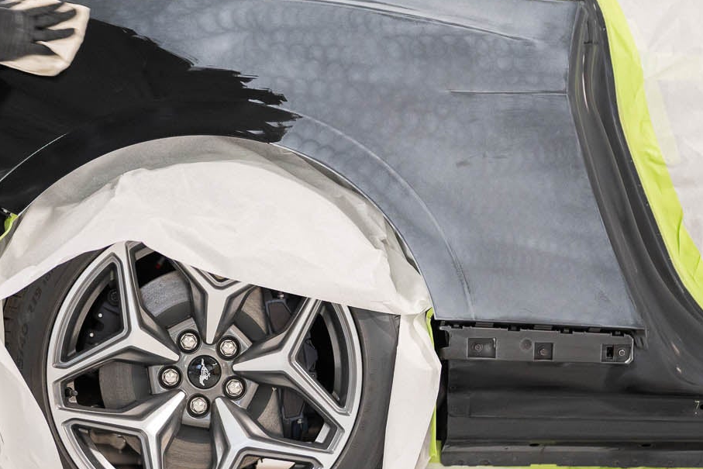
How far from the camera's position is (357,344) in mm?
2012

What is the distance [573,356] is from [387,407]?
13.1 inches

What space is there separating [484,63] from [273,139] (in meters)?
0.40

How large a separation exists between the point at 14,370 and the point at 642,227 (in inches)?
43.9

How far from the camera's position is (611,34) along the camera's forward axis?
2143 mm

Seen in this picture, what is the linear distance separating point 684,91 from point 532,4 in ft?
1.03

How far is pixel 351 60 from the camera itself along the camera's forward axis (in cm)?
207

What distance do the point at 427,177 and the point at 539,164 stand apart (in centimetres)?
20

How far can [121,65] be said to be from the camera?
2.01 metres

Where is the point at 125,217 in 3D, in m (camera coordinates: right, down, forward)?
(-0.38, -0.03, 1.95)

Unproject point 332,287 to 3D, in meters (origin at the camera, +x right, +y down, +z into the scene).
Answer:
(-0.03, 0.09, 1.96)

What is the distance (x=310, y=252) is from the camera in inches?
78.0

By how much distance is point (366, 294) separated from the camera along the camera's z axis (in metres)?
1.98

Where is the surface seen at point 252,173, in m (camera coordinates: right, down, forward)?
(-0.17, -0.11, 2.04)

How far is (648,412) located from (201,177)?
0.88 meters

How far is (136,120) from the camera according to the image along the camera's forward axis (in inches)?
79.3

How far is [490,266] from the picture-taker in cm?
206

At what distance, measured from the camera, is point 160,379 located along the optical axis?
6.59ft
